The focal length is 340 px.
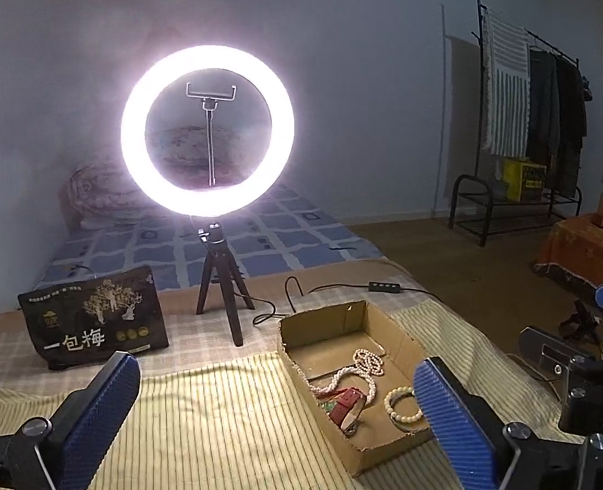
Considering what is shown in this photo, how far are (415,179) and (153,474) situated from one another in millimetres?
2235

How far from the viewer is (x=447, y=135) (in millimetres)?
2146

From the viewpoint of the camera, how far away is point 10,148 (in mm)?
630

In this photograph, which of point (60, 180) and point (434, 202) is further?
point (434, 202)

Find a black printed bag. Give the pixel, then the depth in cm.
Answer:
(93, 322), 45.2 cm

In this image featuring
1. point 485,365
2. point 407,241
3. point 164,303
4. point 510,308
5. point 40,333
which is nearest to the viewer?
point 40,333

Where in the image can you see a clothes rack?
[529, 136]

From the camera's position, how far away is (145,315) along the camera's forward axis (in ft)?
1.611

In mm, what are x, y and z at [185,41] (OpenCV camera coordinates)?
(-558, -1044, 1410)

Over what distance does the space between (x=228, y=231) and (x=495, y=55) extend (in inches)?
74.57

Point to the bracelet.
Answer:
(401, 404)

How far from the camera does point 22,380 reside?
1.271 feet

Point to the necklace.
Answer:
[363,363]

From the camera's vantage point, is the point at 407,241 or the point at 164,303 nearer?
the point at 164,303

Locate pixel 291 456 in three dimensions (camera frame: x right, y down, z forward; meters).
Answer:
(-0.008, 0.249, 0.341)

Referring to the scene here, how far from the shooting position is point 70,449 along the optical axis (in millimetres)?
57

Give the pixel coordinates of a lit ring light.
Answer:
(207,153)

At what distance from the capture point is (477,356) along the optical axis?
497mm

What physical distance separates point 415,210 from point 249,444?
2169mm

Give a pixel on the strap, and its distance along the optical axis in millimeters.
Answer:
[346,404], 349 millimeters

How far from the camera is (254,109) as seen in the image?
0.469 metres

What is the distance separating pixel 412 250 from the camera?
180.9 centimetres

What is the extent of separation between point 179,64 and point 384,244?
1.641m
